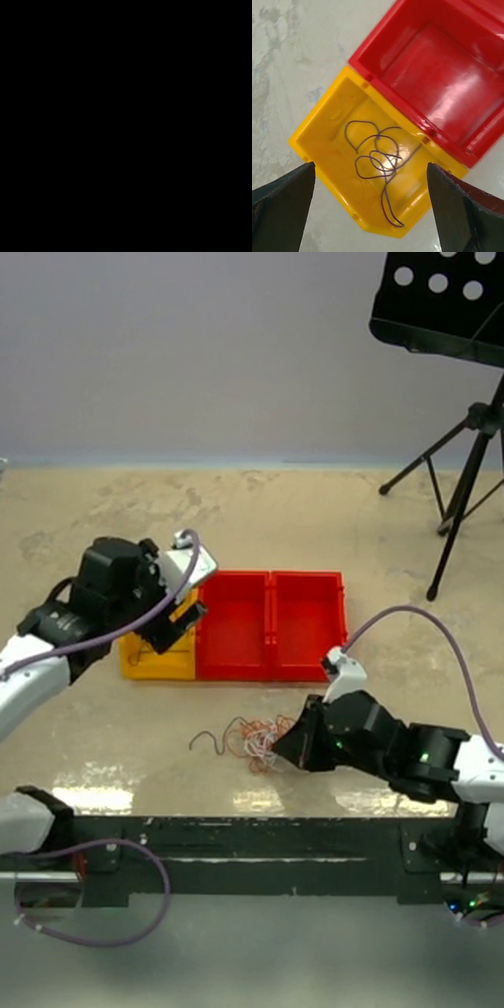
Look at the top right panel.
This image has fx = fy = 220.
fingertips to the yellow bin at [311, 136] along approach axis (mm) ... 102
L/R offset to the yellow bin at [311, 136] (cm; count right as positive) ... -8
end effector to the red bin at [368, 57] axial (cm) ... 15
